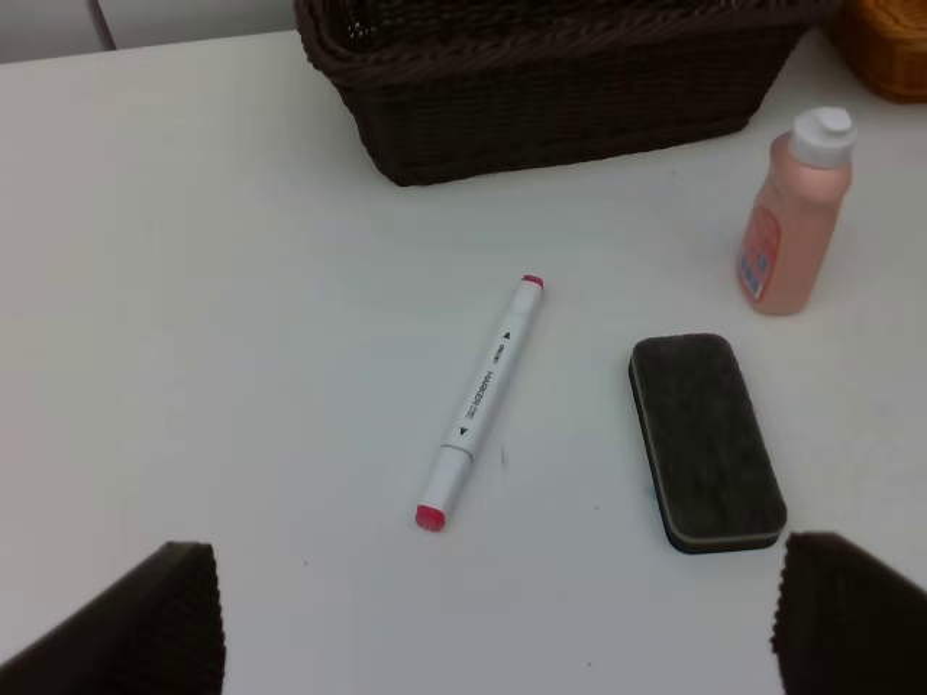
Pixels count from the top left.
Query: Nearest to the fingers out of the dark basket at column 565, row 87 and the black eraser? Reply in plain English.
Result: The answer is the black eraser.
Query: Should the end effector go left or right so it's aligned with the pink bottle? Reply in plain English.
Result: Going by the photo, right.
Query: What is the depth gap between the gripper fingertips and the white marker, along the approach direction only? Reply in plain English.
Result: I'd say 29.9cm.
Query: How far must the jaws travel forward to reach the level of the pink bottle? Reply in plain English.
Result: 31.8cm along the approach axis.
